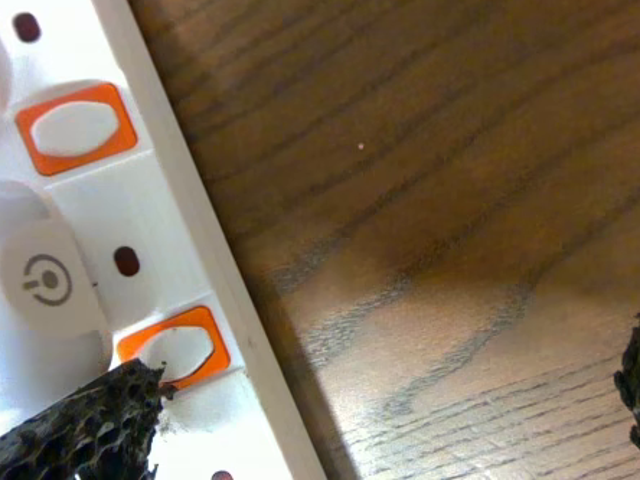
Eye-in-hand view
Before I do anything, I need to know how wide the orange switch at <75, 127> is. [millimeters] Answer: Around 22 mm across.
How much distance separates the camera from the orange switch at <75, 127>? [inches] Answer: Estimated at 4.0 in.
